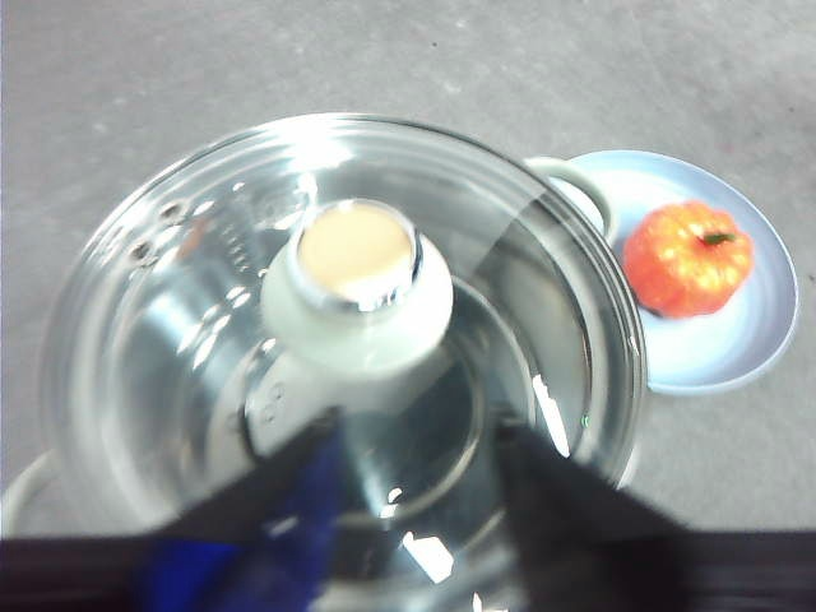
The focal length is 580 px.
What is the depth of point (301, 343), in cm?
20.3
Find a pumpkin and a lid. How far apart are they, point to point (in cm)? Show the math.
Pumpkin: at (686, 255), depth ≈ 36.7 cm
Lid: at (537, 341), depth ≈ 28.2 cm
Offset across the image ≈ 12.2 cm
Depth offset = 36.7 - 28.2 = 8.5 cm
Distance = sqrt(offset across the image^2 + depth offset^2) = sqrt(12.2^2 + 8.5^2) = 14.9 cm
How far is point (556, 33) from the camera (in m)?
0.560
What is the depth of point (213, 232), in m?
0.287
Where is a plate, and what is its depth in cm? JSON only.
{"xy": [718, 351], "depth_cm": 39.4}
